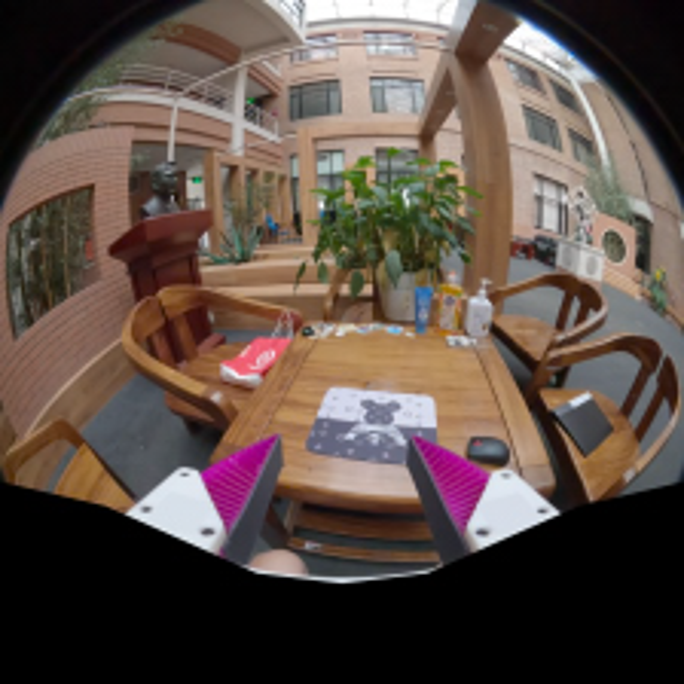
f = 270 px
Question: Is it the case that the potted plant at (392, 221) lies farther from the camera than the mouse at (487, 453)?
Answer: Yes

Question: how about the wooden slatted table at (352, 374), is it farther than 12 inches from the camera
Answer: Yes

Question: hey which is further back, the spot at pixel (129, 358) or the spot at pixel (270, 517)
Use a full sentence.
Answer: Of the spot at pixel (129, 358) and the spot at pixel (270, 517), the more distant from the viewpoint is the spot at pixel (129, 358).

